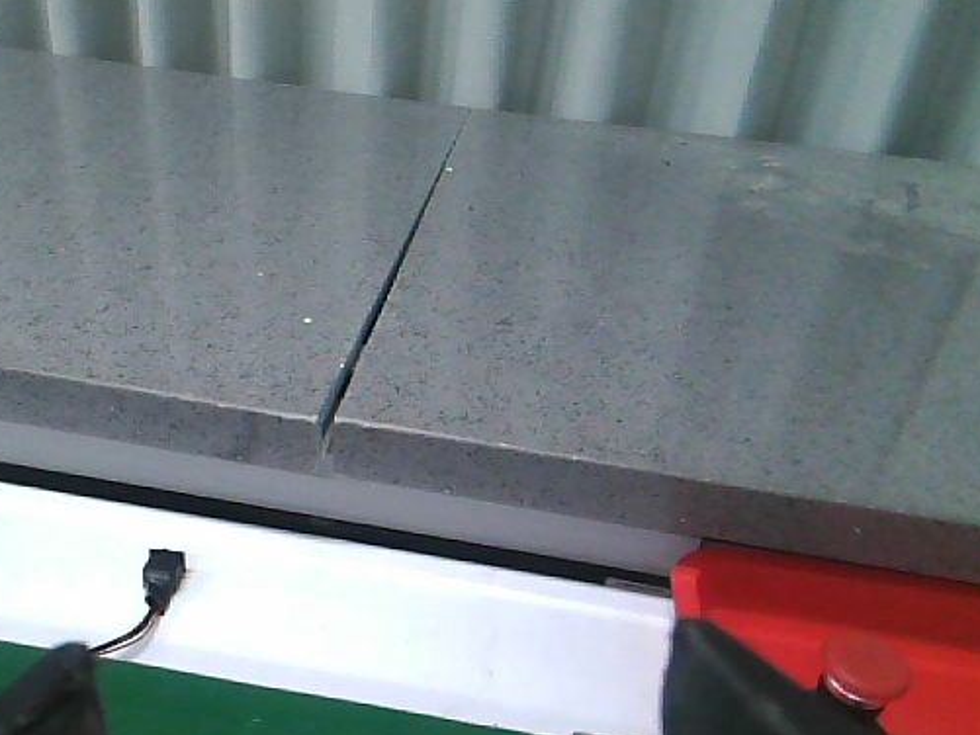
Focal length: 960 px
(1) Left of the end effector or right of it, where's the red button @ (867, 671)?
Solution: Right
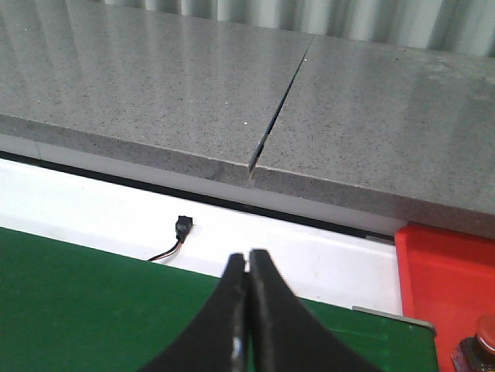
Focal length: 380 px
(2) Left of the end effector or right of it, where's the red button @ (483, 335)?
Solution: Right
